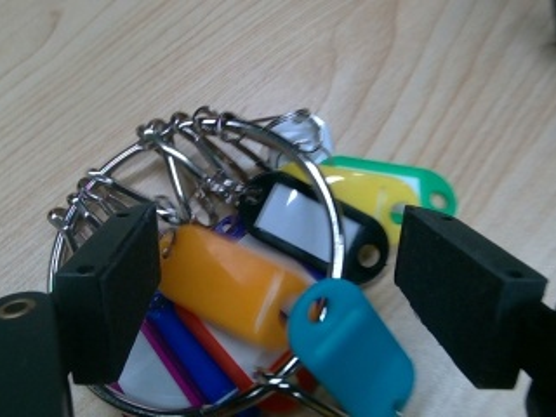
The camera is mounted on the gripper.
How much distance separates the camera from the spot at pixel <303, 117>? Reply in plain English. From where the picture was taken, the spot at pixel <303, 117> is about 13 cm away.
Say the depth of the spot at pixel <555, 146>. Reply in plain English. Measured from the camera, the spot at pixel <555, 146> is 14 cm away.
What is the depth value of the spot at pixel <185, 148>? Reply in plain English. The distance from the camera to the spot at pixel <185, 148> comes out to 13 cm.
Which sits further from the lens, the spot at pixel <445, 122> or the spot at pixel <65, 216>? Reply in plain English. For the spot at pixel <65, 216> versus the spot at pixel <445, 122>, the deeper object is the spot at pixel <445, 122>.
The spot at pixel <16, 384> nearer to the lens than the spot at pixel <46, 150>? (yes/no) yes
